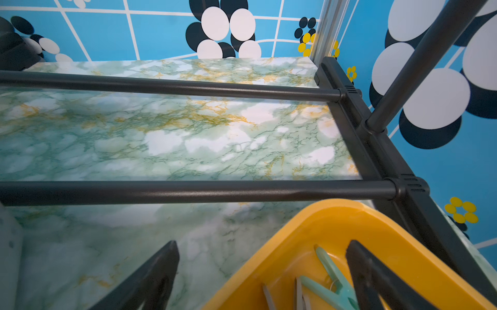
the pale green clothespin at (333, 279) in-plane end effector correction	right by 2.3 in, down by 2.6 in
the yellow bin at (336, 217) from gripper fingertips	2.6 in
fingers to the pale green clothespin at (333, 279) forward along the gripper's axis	0.9 in
